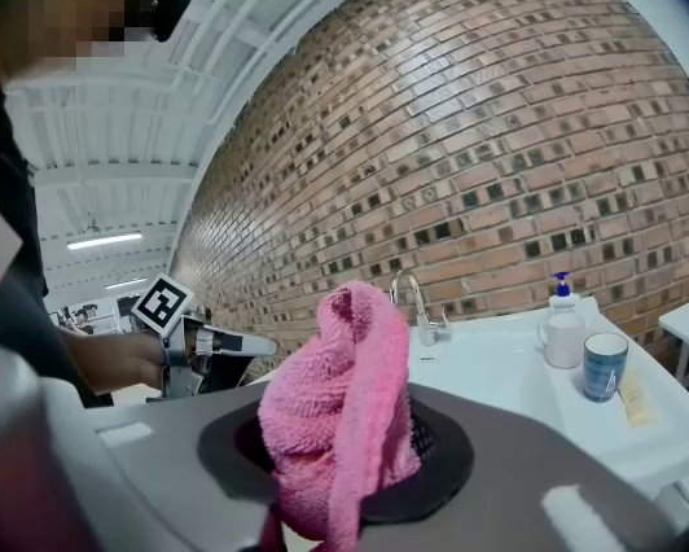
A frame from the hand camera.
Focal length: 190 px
The camera is separated from the spot at pixel column 187, row 215 by 2251 millimeters.
Depth-wise, the spot at pixel column 437, row 272 exceeds the spot at pixel column 505, row 230 by 143 millimeters.
The spot at pixel column 453, row 267 is at a depth of 560 millimeters.
The spot at pixel column 434, row 309 appears at a camera distance of 616 millimeters.
Seen from the camera, the spot at pixel column 181, row 367 lies at a depth of 201 millimeters.
